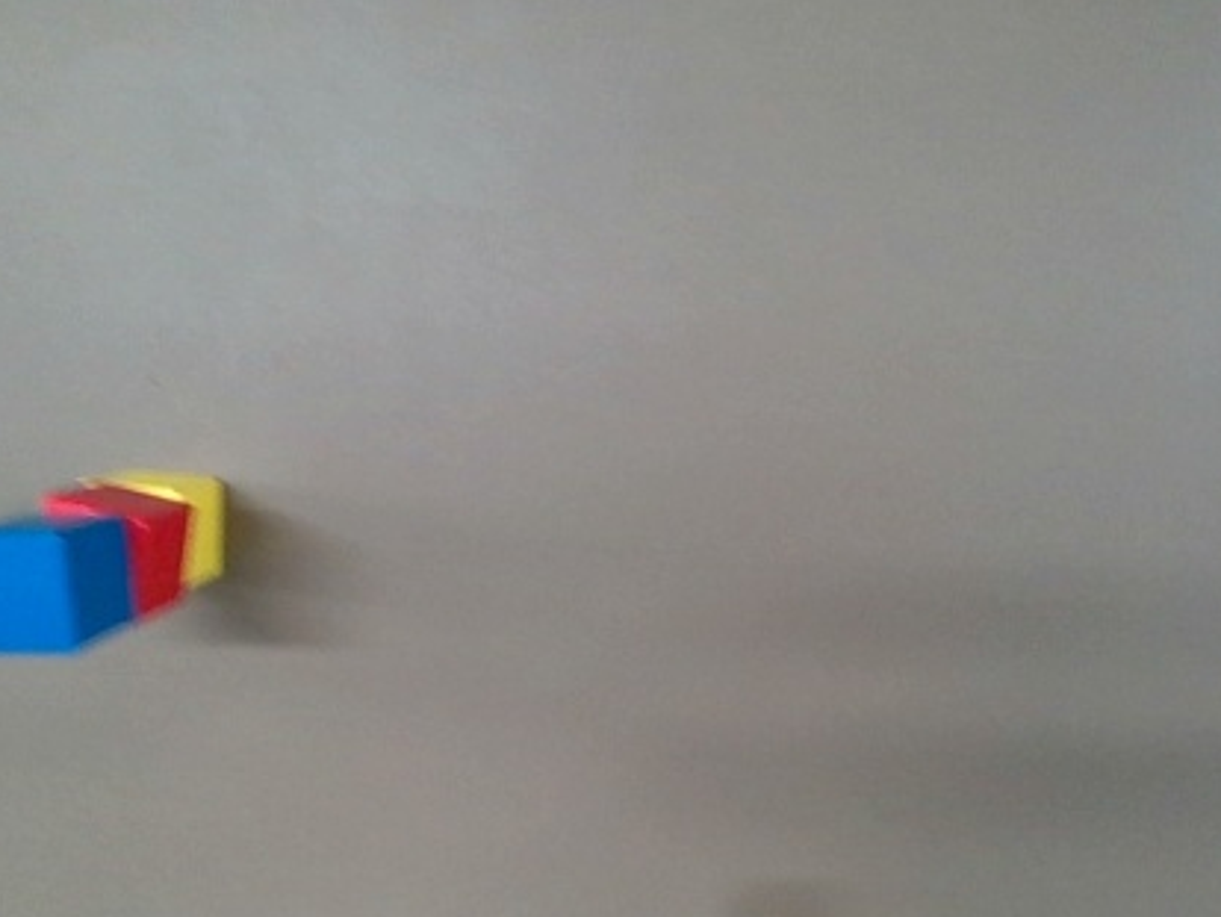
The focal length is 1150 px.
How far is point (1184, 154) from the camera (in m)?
0.49
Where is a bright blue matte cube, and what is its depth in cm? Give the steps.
Location: (42, 585)
Endpoints: (39, 517), (39, 653)
Size in the image = 653 - 517 = 136 px
Physical size ≈ 5.3 cm
Depth = focal length * physical size / size in the image = 1150 * 5.3 / 136 = 44.8 cm
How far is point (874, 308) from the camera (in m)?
0.52
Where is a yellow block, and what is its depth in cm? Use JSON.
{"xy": [202, 490], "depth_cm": 56.0}
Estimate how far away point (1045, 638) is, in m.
0.54
